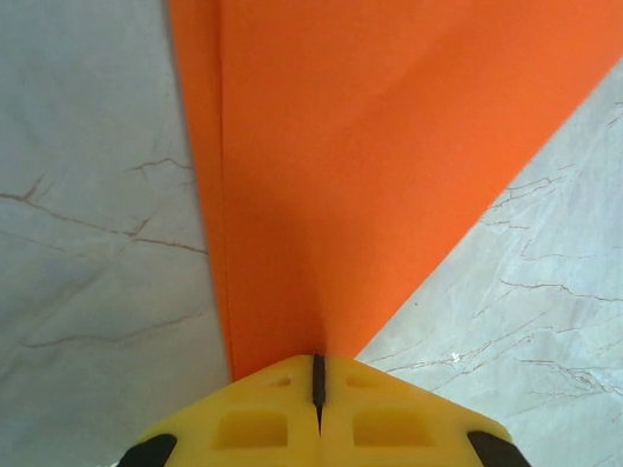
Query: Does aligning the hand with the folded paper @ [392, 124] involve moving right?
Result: yes
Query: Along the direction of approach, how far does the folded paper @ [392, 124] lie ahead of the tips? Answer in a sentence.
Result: Counting only the direction the gripper points, the folded paper @ [392, 124] is ahead of the jaw tips by 12 mm.
